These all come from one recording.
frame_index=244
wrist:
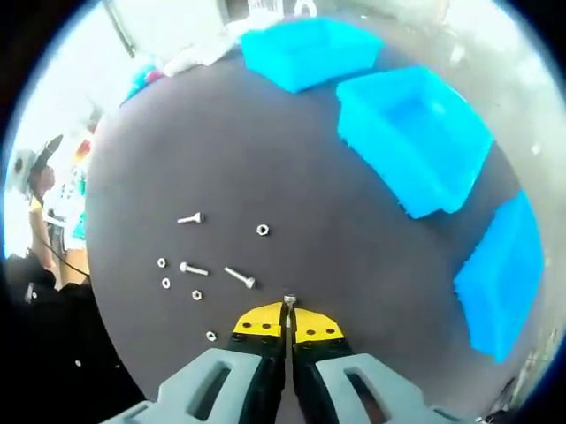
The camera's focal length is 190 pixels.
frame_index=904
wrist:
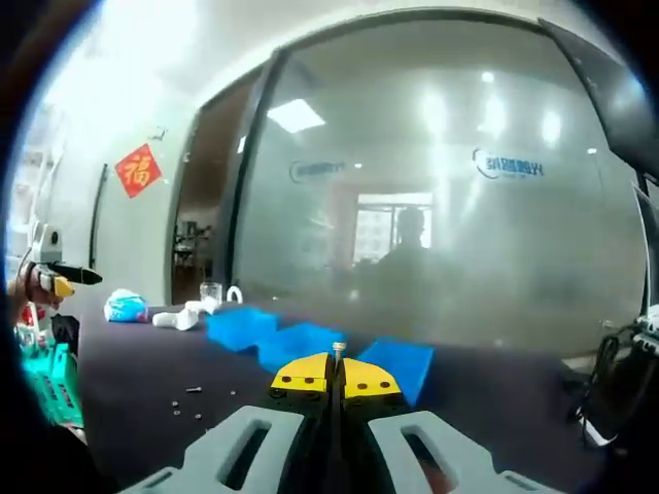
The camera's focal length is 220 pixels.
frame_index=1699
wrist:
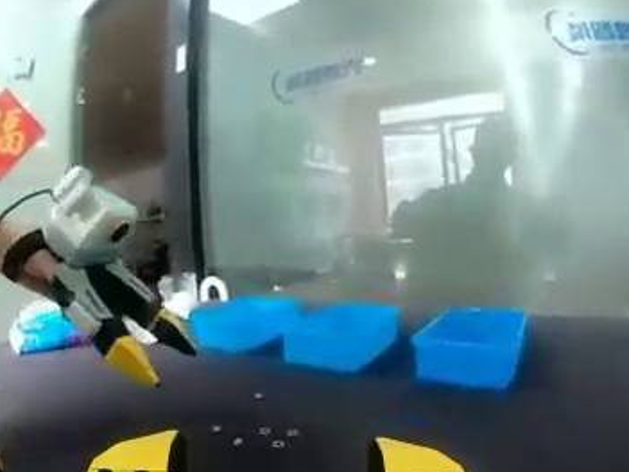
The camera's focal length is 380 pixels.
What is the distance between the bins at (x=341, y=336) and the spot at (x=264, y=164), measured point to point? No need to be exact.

0.60 m

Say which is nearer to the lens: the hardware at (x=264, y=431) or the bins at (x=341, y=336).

The hardware

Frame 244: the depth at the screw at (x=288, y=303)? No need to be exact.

0.12 m

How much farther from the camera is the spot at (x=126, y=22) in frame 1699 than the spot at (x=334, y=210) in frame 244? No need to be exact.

1.24 m

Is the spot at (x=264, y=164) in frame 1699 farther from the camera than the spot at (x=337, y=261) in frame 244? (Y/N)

Y

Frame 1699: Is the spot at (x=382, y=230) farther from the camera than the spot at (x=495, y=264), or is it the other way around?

The spot at (x=382, y=230)

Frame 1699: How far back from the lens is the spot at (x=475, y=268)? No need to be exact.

0.66 m

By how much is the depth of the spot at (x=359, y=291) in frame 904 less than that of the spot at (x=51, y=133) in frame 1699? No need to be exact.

0.84 m

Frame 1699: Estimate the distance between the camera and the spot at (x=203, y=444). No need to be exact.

0.28 m

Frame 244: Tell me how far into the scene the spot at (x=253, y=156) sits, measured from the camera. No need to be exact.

0.15 m

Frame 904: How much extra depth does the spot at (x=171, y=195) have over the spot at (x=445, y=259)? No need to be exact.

0.76 m

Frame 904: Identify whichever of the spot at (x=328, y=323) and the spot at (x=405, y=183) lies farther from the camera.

The spot at (x=328, y=323)

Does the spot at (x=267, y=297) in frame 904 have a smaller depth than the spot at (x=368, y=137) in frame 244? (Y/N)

N

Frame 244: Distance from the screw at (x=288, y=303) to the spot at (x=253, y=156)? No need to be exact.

0.12 m

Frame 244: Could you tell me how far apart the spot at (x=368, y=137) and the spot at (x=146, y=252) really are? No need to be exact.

0.22 m

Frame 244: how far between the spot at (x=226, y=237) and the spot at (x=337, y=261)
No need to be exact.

0.08 m

